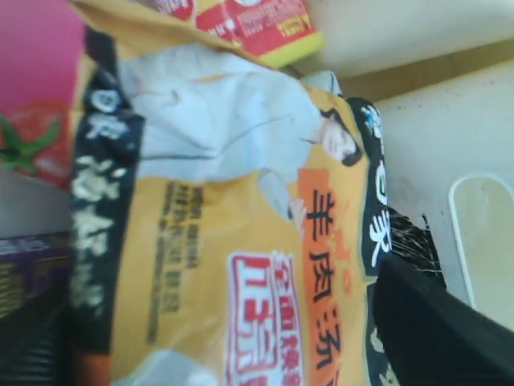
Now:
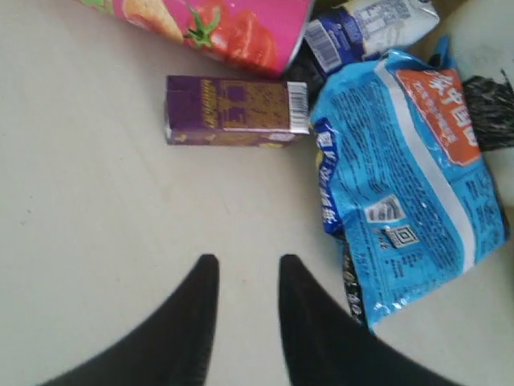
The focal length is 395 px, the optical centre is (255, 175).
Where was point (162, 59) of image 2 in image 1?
out of view
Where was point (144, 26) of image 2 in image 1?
out of view
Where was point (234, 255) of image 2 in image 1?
out of view
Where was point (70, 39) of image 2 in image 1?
out of view
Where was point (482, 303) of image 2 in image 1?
out of view
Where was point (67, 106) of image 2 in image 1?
out of view
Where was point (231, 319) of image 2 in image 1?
out of view
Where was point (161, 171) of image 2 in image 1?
out of view
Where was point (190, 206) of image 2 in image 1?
out of view
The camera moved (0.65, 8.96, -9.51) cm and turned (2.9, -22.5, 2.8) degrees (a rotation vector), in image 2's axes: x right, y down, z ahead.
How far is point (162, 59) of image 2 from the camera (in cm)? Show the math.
Match in image 1: out of view, so can't triangulate
Depth by eye ≈ 28.1 cm
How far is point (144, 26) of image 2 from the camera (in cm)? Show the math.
Match in image 1: out of view, so can't triangulate
Depth by eye ≈ 25.5 cm
